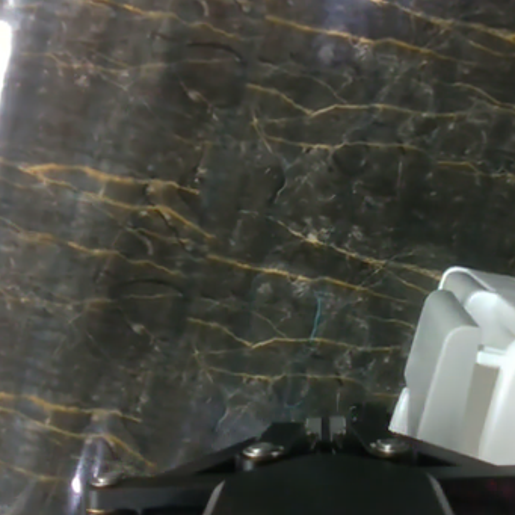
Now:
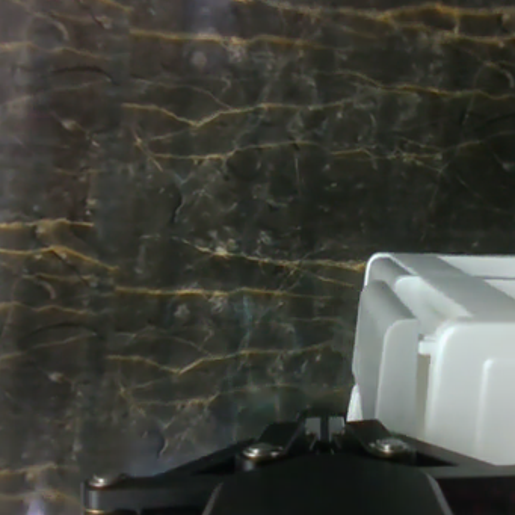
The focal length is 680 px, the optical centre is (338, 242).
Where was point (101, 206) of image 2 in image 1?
[210, 176]
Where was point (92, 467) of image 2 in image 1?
[154, 422]
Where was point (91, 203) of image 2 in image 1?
[201, 171]
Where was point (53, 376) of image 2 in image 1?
[136, 328]
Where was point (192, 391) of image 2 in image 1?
[260, 367]
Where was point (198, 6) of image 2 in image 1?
[334, 3]
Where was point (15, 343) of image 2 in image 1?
[107, 290]
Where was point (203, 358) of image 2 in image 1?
[276, 338]
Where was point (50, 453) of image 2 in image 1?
[118, 400]
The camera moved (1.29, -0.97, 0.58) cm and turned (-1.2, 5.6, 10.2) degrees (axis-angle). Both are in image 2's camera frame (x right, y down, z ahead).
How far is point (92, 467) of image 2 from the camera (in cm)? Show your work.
Same point in image 1: (154, 422)
Lens distortion: small
Corrected for the turn = (154, 422) rotated by (1.2, -5.6, -10.2) degrees = (117, 448)
Disparity in x = 117 - 92 = 25 px
Pixels from centre = 117 - 338 = -221 px
Depth = (focal length · move right - pixels from centre · move ahead) / disparity = (680 · 1.29 - (-221) · 0.58) / 25 = (877.2 - (-128.18)) / 25 = 1005.38 / 25 = 40.2 cm
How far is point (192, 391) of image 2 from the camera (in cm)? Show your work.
Same point in image 1: (260, 367)
Lens distortion: small
Corrected for the turn = (260, 367) rotated by (1.2, -5.6, -10.2) degrees = (215, 372)
Disparity in x = 215 - 192 = 23 px
Pixels from centre = 215 - 338 = -123 px
Depth = (focal length · move right - pixels from centre · move ahead) / disparity = (680 · 1.29 - (-123) · 0.58) / 23 = (877.2 - (-71.34)) / 23 = 948.54 / 23 = 41.2 cm
